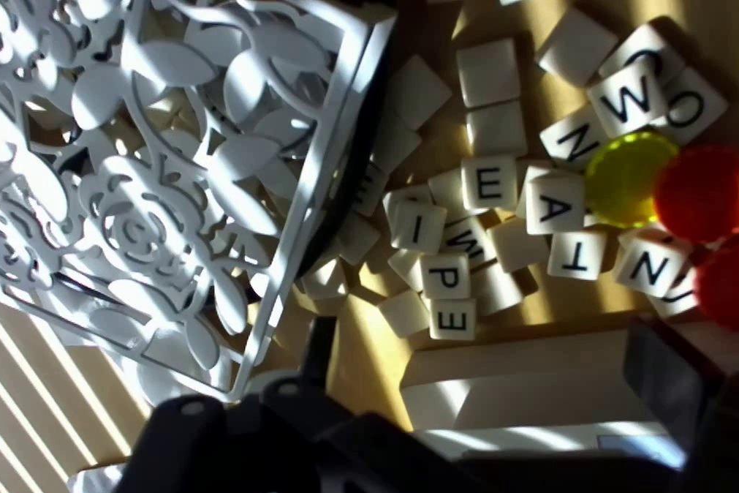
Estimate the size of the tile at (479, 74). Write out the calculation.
Actual size ≈ 1.9 cm
Opposite edges: (459, 79), (517, 67)
Apparent size = √((517 − 459)² + (79 − 67)²) = 59 px
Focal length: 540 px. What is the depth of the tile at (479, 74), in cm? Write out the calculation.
Distance from the camera = focal length × actual size ÷ apparent size = 540 × 1.9 ÷ 59 = 17.4 cm
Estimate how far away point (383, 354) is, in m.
0.246
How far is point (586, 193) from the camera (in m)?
0.180
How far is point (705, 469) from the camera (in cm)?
8.2
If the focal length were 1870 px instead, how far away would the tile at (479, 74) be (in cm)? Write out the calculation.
Distance from the camera = focal length × actual size ÷ apparent size = 1870 × 1.9 ÷ 59 = 60.2 cm
